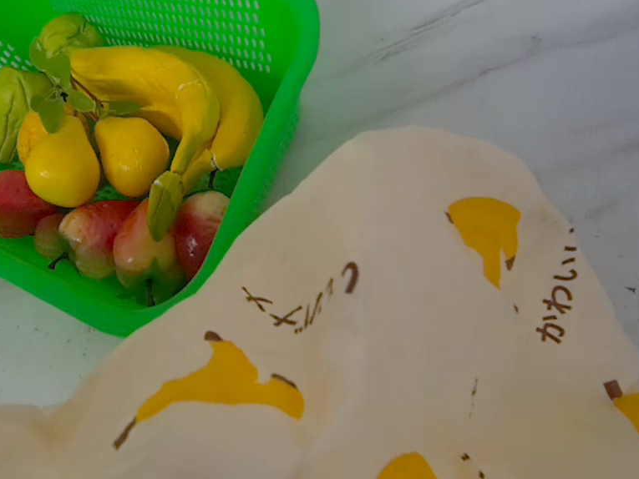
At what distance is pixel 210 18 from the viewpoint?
1.447ft

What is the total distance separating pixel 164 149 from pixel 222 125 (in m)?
0.06

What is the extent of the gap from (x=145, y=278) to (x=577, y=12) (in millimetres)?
357

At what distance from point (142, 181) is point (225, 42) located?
13.1cm

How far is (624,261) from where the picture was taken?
0.38 meters

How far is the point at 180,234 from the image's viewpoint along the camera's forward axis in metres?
0.38

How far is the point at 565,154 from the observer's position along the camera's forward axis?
16.27 inches

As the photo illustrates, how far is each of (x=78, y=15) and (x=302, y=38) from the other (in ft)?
0.85

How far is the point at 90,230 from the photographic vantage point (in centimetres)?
40.7

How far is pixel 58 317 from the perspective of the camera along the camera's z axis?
45.1 cm

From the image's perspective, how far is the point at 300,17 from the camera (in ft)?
1.25

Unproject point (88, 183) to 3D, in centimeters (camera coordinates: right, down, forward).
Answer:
(-18.4, -4.2, 41.5)

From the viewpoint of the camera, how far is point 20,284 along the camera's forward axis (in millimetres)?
361

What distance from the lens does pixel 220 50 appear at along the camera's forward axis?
0.47 metres

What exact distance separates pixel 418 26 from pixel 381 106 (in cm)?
7.3

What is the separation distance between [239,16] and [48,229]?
0.741 ft

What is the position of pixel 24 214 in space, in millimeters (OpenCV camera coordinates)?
(-258, -20, 448)

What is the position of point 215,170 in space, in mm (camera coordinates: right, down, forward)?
(-79, -48, 406)
